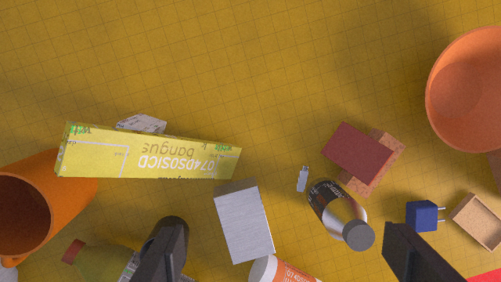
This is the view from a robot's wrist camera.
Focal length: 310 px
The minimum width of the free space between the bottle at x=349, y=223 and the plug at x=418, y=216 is 10.2 centimeters.
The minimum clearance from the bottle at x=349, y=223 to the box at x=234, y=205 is 6.2 centimeters.
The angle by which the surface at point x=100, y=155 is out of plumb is 47 deg.
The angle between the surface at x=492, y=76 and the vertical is 39 deg.
